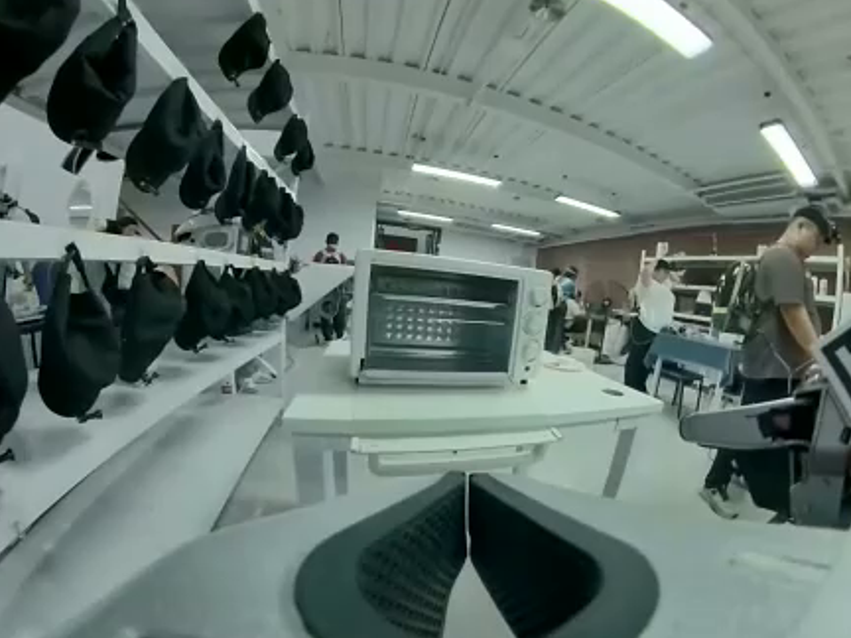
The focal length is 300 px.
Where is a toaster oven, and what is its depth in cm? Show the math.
Pixel: (446, 319)
Opposite edges: (354, 316), (545, 329)
Span in pixels = sqrt((545 - 354)**2 + (329 - 316)**2) = 191 px
Real span ~ 40.7 cm
Distance = focal length * real span / span in pixels = 300 * 40.7 / 191 = 63.9 cm
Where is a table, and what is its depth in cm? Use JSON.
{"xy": [485, 412], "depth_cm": 50.6}
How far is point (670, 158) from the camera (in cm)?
288.3
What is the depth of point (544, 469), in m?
1.608
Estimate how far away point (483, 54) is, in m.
1.875
